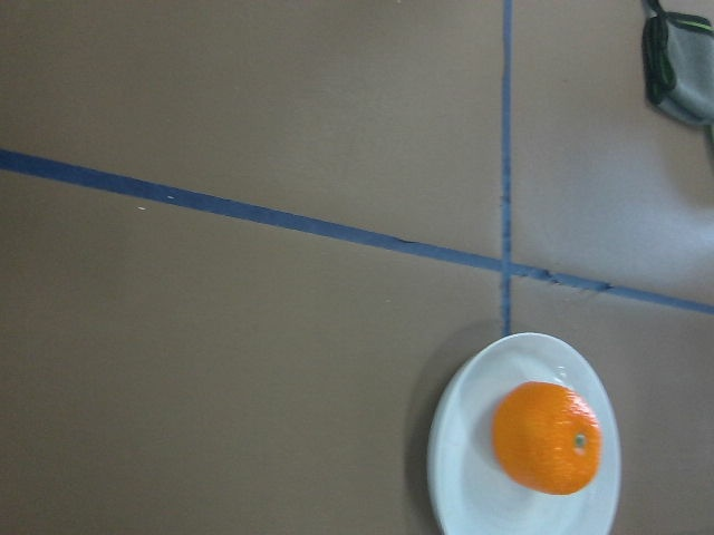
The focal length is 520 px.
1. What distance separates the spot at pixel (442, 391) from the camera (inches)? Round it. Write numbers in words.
Fifteen inches.
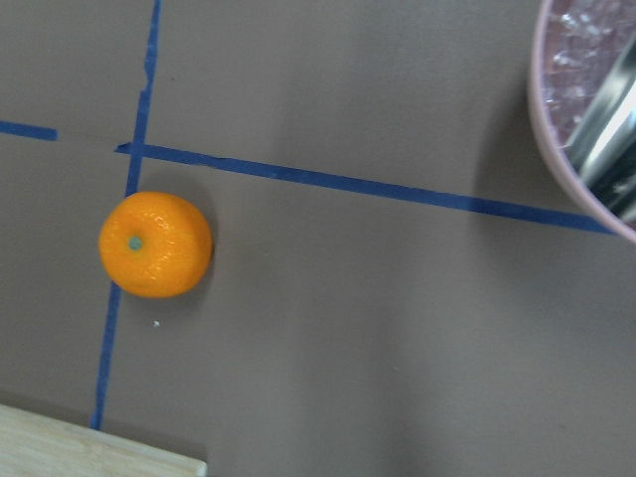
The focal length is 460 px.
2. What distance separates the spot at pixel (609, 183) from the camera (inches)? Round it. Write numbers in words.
Ten inches.
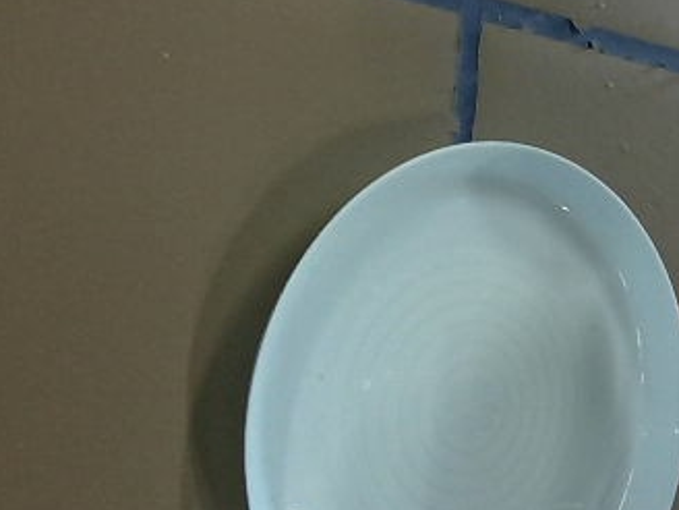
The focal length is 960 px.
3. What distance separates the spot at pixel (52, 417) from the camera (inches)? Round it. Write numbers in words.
Eleven inches.
